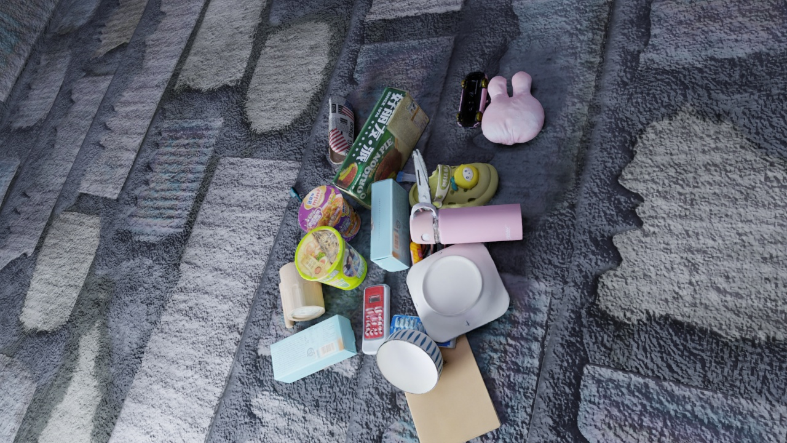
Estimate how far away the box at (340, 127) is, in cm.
129.3
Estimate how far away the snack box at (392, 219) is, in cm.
112.9
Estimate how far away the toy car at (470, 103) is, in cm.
116.9
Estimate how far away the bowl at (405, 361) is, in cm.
98.3
